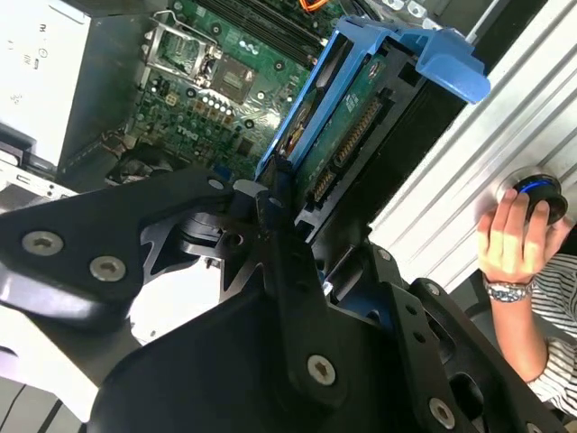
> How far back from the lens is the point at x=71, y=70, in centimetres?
26.5 cm.
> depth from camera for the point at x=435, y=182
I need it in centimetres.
47.7 cm.
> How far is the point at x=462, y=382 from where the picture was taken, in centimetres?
9.5 cm.
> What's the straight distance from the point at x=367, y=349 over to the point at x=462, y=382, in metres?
0.034 m.
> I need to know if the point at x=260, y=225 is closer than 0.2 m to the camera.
Yes.
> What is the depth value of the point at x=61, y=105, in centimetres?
28.0 cm.
